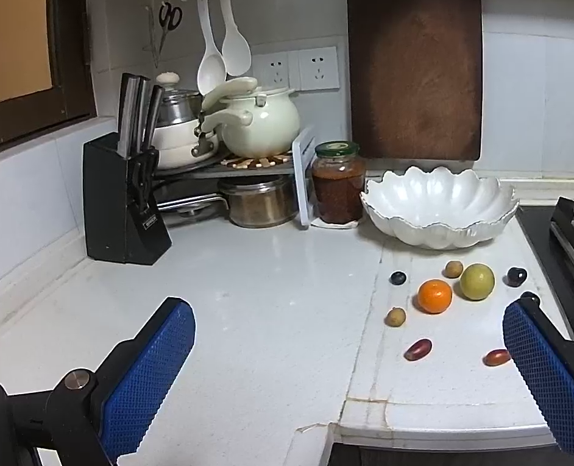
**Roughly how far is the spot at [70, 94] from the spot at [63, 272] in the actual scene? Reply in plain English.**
roughly 0.386 meters

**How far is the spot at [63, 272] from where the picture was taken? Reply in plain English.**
Around 0.653 meters.

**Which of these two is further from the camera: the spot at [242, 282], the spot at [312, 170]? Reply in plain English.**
The spot at [312, 170] is farther.

